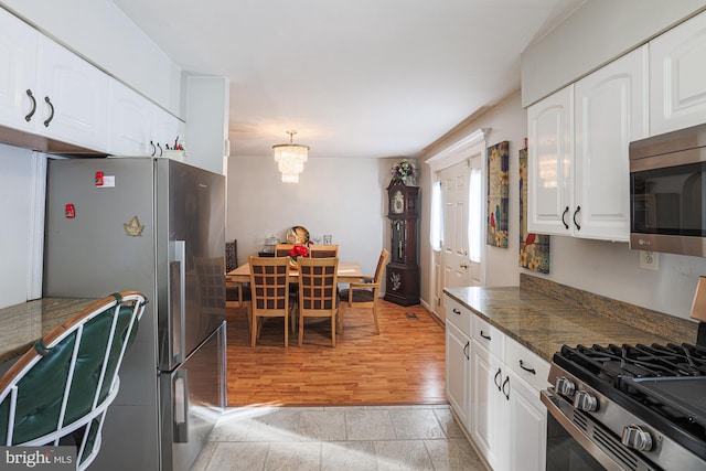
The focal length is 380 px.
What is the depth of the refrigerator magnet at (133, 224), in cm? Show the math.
Endpoints: (133, 215), (133, 236)
True size ≈ 9.7 cm
Size in the image = 236 − 215 = 21 px
Distance = focal length × true size / size in the image = 380 × 9.7 / 21 = 175.5 cm
